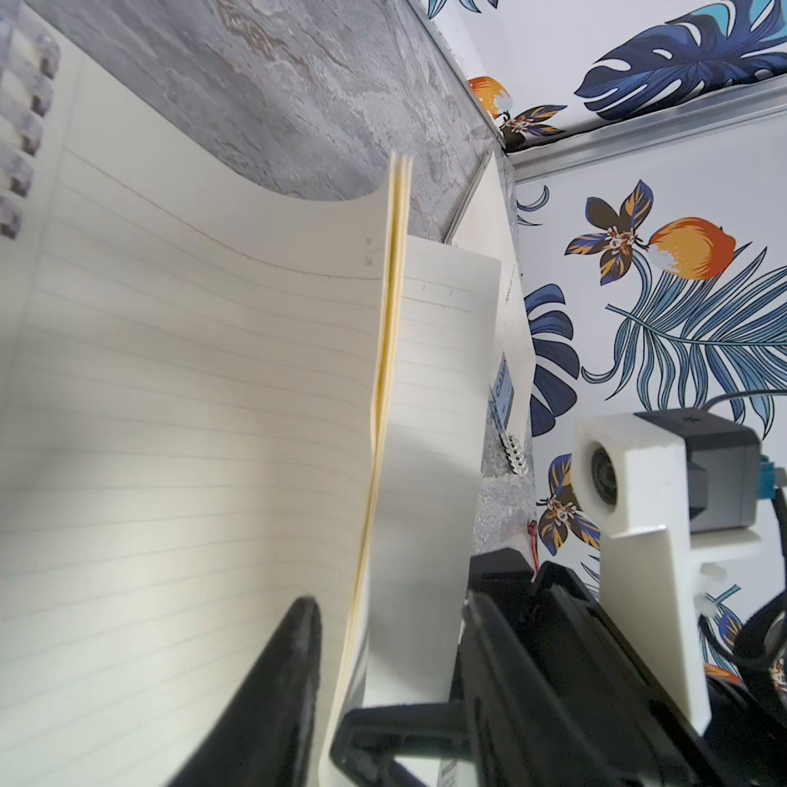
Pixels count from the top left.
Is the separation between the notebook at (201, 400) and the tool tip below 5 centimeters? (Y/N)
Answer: N.
